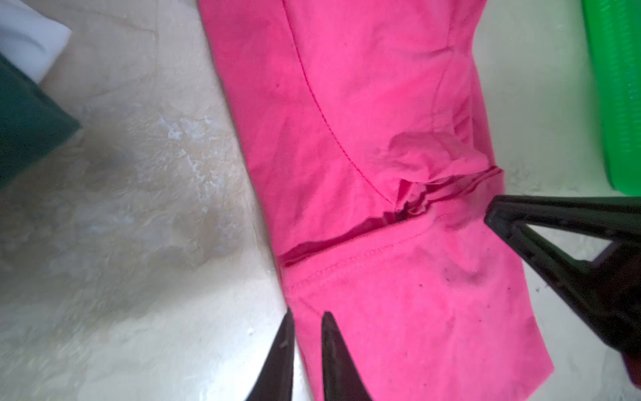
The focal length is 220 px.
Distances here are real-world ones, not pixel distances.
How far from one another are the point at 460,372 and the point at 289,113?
0.221 m

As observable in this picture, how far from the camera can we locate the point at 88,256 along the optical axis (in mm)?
106

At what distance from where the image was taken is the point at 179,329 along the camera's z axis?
11.8 centimetres

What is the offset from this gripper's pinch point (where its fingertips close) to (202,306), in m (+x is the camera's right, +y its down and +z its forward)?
(-0.057, 0.006, 0.028)

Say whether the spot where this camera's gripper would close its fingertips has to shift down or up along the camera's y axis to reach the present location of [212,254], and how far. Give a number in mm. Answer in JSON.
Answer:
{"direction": "up", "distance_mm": 19}

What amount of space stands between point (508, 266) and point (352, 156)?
172 mm

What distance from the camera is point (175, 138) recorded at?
0.395 feet

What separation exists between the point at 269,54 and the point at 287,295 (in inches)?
5.26

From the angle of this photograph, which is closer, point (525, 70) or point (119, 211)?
point (119, 211)

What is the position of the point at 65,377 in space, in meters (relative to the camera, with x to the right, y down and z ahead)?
(-0.110, 0.078, 0.101)

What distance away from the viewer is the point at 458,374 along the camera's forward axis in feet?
0.566

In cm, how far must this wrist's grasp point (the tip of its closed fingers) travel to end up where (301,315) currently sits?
4.8

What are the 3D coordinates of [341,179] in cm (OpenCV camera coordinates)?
(2.1, -0.9, 14.4)

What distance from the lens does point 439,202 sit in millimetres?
173

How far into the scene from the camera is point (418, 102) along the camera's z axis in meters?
0.172

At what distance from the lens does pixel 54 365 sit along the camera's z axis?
100mm

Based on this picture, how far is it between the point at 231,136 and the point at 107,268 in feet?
0.284

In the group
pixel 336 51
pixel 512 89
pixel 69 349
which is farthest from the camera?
pixel 512 89

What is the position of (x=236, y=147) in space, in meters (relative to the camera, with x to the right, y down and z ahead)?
(-0.042, -0.026, 0.131)

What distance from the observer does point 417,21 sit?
0.546ft

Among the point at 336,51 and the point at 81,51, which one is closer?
the point at 81,51

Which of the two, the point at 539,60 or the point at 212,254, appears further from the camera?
the point at 539,60

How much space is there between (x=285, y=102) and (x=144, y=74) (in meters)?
0.074

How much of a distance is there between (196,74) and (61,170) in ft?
0.251

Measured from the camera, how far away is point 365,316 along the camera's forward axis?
148 millimetres

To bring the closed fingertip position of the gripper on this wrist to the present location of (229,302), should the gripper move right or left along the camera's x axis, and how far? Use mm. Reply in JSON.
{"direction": "left", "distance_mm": 44}

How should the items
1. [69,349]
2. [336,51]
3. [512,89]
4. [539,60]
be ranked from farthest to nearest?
[539,60], [512,89], [336,51], [69,349]
